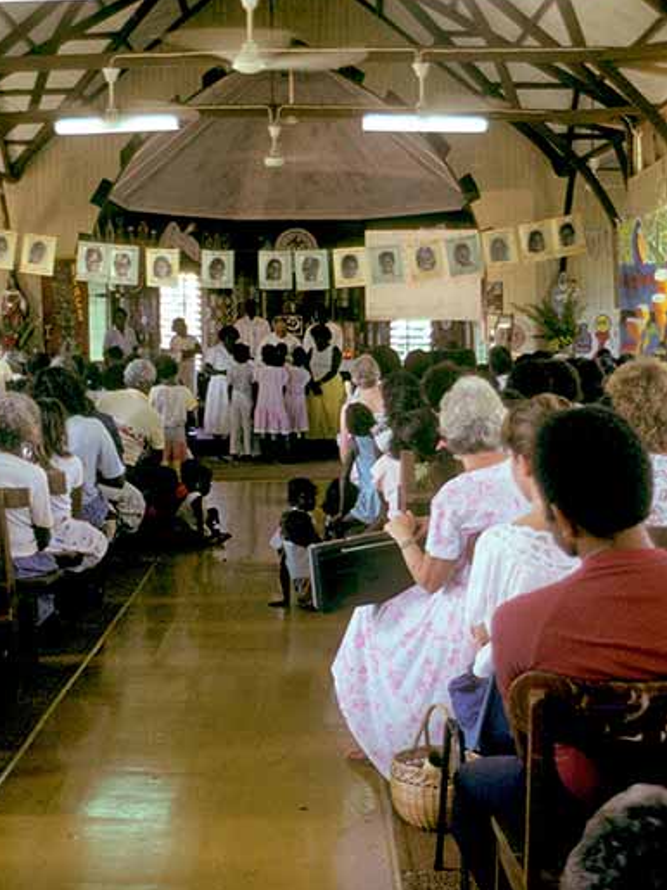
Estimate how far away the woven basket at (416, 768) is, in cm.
364.1
